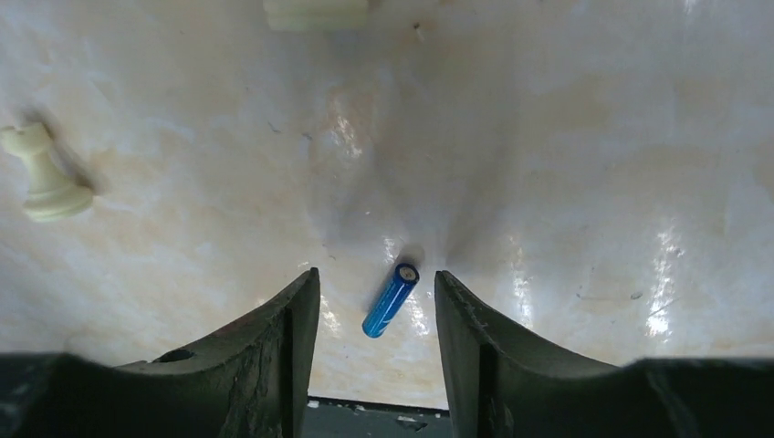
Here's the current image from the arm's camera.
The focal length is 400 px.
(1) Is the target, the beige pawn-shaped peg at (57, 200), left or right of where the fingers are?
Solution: Should be left.
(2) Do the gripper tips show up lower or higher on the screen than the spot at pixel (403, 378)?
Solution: The gripper tips are higher in the photo.
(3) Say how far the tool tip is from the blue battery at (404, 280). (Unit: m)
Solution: approx 0.015 m
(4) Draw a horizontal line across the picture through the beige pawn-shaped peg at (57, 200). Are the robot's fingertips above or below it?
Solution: In the picture, the robot's fingertips are below the beige pawn-shaped peg at (57, 200).
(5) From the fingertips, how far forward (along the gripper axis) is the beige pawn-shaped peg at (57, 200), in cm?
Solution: Looks like 3.2 cm.
